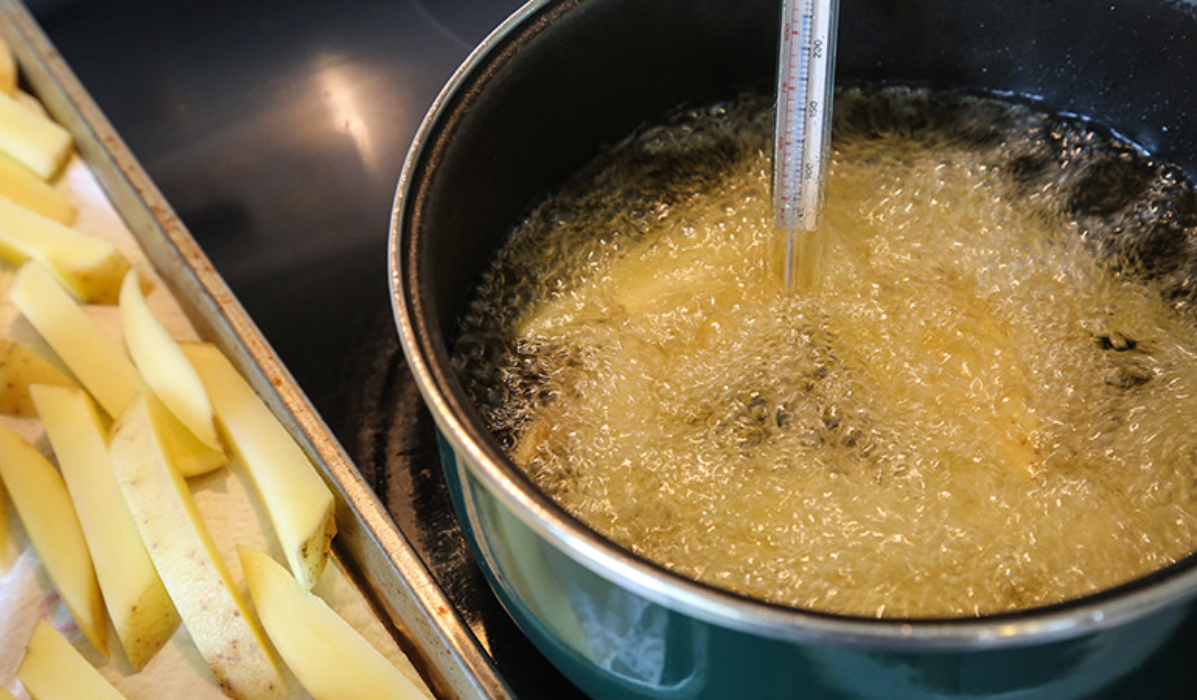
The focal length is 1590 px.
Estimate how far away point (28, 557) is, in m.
0.43
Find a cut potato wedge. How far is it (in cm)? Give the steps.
Pixel: (106, 523)
Edge pixels: (56, 386), (153, 654)
Size in the image = sqrt((153 - 56)**2 + (654 - 386)**2) = 285 px
Actual size ~ 7.5 cm
Distance from the camera = focal length * actual size / size in the image = 1590 * 7.5 / 285 = 41.8 cm
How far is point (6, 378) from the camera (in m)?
0.46
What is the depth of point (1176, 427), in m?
0.37
